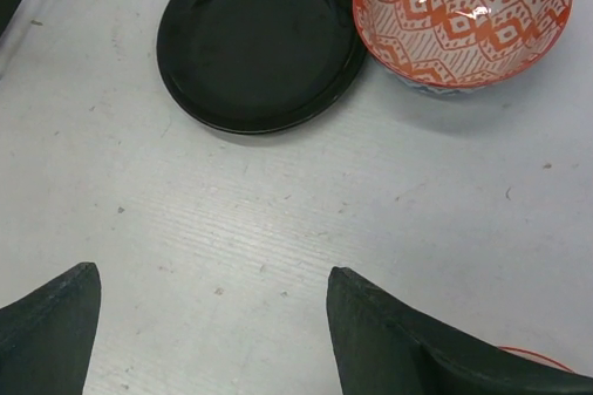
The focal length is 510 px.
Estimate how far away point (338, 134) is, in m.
0.35
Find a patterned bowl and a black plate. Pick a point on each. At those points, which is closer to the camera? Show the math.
Patterned bowl: at (464, 5), depth ≈ 33.3 cm
Black plate: at (263, 35), depth ≈ 36.7 cm
Depths: 33.3 < 36.7
Closer: patterned bowl
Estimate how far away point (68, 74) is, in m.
0.41
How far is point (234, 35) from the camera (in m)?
0.37
